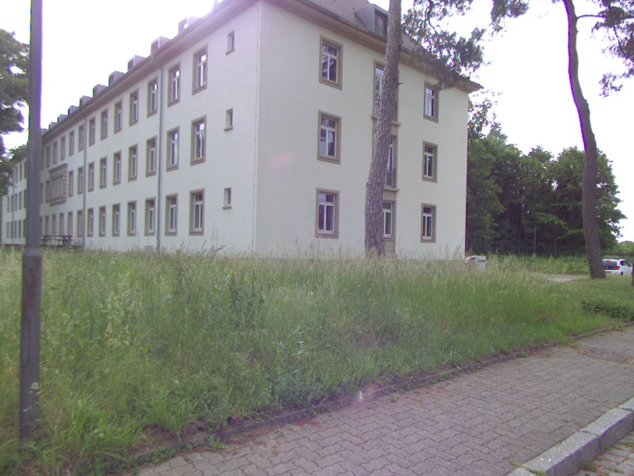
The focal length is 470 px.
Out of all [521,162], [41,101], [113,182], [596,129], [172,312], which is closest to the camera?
[41,101]

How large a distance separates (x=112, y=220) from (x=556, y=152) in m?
62.8

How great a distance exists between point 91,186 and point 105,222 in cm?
421

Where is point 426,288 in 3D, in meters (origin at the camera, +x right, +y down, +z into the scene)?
(1.68, 0.75, 7.25)

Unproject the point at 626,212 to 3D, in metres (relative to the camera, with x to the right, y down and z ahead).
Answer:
(42.73, -3.29, 66.60)

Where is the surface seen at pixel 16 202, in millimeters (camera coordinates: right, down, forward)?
(-39225, -4480, 59884)

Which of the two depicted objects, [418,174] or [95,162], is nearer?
[418,174]

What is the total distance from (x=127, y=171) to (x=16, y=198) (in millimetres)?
39674

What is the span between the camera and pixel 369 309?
612 centimetres

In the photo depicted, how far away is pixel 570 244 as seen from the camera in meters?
66.1

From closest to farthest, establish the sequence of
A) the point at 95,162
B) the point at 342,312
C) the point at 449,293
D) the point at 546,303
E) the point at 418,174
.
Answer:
1. the point at 342,312
2. the point at 449,293
3. the point at 546,303
4. the point at 418,174
5. the point at 95,162

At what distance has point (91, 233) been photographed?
119 ft

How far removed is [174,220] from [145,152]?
564 centimetres

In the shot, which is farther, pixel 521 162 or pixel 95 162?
pixel 521 162

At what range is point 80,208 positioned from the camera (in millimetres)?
38526

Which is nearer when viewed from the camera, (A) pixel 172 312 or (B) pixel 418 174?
(A) pixel 172 312

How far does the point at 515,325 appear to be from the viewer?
7618 mm

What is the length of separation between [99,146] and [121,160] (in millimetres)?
4848

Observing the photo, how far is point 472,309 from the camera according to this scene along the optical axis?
286 inches

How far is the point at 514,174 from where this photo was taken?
235 ft

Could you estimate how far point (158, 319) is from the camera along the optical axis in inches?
193

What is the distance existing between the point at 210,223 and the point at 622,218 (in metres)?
65.7

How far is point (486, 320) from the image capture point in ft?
23.8
